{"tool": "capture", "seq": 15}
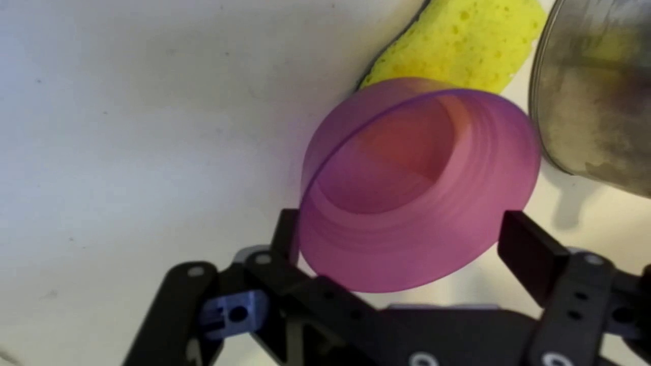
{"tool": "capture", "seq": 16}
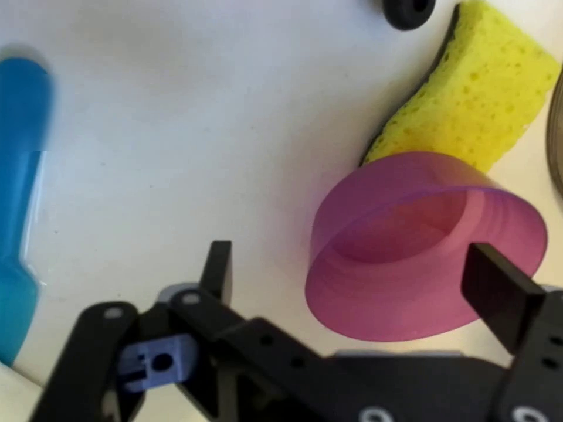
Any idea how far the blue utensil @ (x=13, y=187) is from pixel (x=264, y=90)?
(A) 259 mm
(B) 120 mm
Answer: B
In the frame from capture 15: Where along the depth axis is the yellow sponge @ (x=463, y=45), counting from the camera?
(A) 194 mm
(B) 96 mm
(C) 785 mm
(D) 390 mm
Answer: A
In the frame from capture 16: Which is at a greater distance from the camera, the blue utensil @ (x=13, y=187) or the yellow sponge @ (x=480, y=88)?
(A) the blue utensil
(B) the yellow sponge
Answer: B
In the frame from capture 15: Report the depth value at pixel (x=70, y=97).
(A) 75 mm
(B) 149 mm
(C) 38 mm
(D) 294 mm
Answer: B
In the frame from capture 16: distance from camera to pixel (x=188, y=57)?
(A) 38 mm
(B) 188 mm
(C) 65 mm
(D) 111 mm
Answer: B
